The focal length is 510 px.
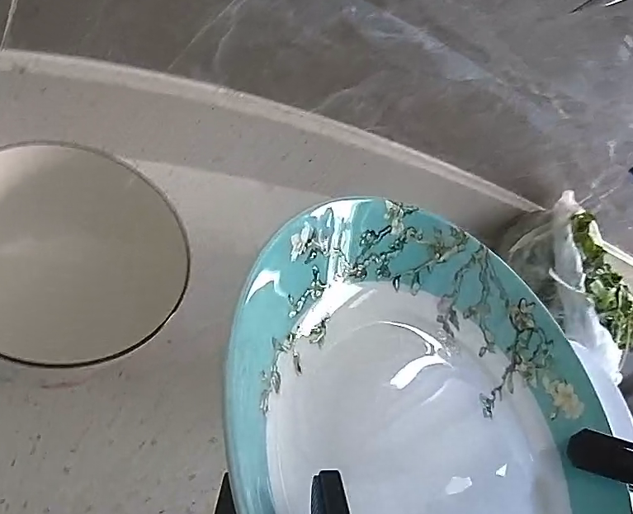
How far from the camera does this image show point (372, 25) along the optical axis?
0.33 m

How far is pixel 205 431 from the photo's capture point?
0.805 ft

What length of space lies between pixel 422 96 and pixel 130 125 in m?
0.23

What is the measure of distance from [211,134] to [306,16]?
10.7cm

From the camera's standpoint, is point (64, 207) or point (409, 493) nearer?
point (409, 493)

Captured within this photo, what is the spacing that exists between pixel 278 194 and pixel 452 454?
0.28 m

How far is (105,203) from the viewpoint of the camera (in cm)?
24.7

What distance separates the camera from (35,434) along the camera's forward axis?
0.638ft

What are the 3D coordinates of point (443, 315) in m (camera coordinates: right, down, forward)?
(0.051, 0.022, 0.201)

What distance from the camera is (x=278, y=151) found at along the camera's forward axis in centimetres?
38.7

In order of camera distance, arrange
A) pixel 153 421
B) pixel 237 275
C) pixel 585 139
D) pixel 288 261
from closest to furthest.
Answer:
pixel 288 261 < pixel 153 421 < pixel 237 275 < pixel 585 139

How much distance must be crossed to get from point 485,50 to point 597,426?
0.983 feet

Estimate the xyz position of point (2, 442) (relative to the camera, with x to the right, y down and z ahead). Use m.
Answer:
(-0.139, 0.076, 0.183)

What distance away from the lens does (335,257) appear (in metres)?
0.17

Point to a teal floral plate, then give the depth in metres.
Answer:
(422, 425), 0.168 metres

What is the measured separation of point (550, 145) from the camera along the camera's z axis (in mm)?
498

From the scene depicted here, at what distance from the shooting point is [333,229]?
6.53 inches

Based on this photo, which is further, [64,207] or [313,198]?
[313,198]

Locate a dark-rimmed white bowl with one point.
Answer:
[51, 260]
